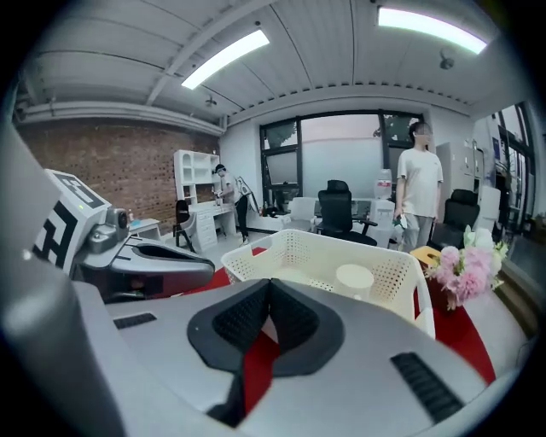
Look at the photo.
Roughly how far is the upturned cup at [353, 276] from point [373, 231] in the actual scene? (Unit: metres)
1.954 m
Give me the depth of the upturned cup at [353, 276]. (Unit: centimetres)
23.0 cm
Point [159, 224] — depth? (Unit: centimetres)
196.6 cm
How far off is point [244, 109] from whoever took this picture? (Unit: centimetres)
242.8 cm
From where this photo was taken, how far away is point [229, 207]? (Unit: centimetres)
280.1 cm
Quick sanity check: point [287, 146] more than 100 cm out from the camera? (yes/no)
yes
